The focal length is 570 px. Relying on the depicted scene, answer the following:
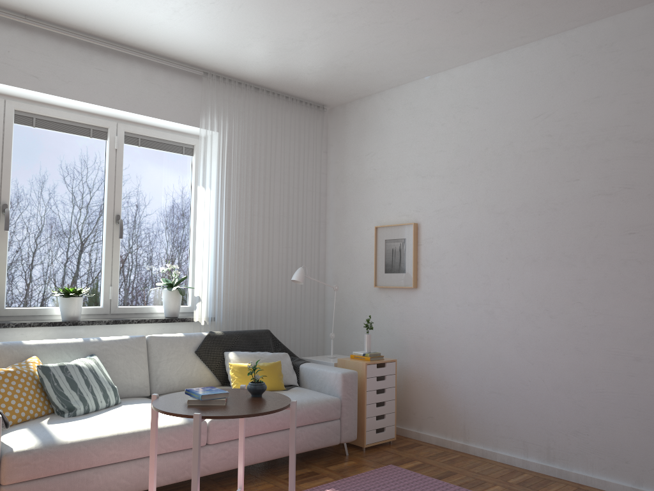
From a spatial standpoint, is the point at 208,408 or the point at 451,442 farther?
the point at 451,442

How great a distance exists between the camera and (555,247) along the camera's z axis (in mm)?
3728

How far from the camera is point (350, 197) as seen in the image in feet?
17.0

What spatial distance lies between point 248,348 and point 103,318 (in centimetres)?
108

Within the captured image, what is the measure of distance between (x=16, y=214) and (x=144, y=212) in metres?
0.91

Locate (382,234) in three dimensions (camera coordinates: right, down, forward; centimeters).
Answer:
(48, -17, 481)

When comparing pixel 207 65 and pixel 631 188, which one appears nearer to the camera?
pixel 631 188

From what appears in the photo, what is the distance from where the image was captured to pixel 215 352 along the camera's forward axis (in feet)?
13.5

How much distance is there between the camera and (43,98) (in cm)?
386

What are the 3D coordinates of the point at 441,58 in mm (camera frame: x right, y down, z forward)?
(850, -1467, 4223)

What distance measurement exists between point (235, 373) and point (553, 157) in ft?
8.48

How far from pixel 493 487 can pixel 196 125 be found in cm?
337

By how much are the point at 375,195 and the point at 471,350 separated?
1.59m

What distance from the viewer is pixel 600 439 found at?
11.4ft

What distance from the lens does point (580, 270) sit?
142 inches

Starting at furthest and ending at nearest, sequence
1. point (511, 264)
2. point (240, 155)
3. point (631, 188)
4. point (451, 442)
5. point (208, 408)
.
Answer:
point (240, 155) > point (451, 442) > point (511, 264) > point (631, 188) > point (208, 408)

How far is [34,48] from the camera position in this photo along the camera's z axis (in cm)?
373

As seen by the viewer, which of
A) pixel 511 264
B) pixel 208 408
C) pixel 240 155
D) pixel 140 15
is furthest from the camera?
pixel 240 155

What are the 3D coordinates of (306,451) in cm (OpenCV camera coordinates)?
(-13, 129, 373)

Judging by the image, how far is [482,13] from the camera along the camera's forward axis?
11.6 ft

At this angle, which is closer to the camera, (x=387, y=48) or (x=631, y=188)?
(x=631, y=188)

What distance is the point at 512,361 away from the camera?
391 cm

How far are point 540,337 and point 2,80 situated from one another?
3.86 metres
